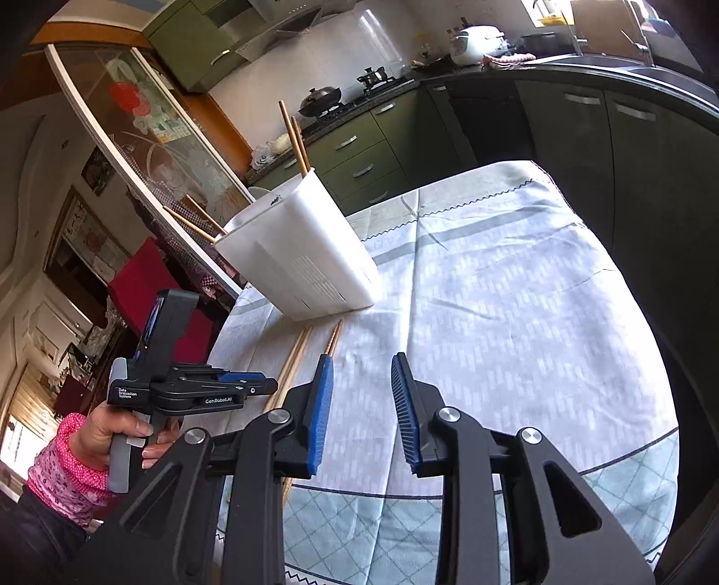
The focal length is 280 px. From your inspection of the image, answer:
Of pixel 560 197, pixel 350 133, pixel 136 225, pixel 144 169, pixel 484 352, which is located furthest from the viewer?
pixel 136 225

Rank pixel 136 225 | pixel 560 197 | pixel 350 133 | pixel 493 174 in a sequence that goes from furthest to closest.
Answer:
pixel 136 225, pixel 350 133, pixel 493 174, pixel 560 197

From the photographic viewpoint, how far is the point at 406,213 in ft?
1.35

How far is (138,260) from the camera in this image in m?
0.86

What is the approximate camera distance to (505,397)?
0.17 meters

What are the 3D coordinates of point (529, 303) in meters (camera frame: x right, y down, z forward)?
(0.150, 0.006, 0.208)

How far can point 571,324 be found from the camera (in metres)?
0.17

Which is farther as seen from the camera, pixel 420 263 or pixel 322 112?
pixel 322 112

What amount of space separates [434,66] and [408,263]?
5.729 feet

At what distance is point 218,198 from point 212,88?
4.075 feet

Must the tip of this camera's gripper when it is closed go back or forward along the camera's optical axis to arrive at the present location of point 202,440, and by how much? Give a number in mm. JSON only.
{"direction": "back", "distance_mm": 67}

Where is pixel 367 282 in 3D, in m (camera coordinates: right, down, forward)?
(0.011, -0.015, 0.298)

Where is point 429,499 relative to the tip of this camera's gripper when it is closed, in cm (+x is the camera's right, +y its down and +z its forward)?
(4.9, 10.4, 2.1)

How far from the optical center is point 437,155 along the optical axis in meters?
1.60

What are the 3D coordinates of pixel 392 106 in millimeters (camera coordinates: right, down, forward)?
(215, -1139, 1367)

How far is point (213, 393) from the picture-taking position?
19.4 cm

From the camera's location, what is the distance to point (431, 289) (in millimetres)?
282

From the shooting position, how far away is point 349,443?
214 mm

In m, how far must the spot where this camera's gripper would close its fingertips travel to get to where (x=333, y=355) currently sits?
0.17

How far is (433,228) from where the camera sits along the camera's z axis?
345 millimetres

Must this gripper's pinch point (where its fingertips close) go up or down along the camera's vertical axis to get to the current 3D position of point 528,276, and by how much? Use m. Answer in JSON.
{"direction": "up", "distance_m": 0.056}

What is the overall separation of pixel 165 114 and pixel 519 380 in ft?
5.63

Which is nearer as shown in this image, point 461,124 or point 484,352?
point 484,352

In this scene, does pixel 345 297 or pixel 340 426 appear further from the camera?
pixel 345 297

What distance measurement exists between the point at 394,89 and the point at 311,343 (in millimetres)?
1678

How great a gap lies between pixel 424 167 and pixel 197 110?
5.353 feet

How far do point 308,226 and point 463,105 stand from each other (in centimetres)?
132.0
